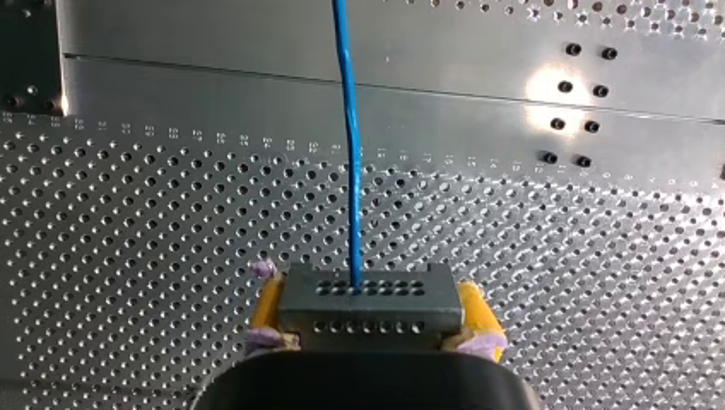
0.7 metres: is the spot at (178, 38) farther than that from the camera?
No
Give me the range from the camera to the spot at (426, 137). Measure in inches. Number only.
17.5
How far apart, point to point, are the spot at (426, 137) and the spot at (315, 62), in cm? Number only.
11.3
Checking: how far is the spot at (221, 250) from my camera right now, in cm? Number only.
47.9
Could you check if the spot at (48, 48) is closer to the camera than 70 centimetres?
Yes
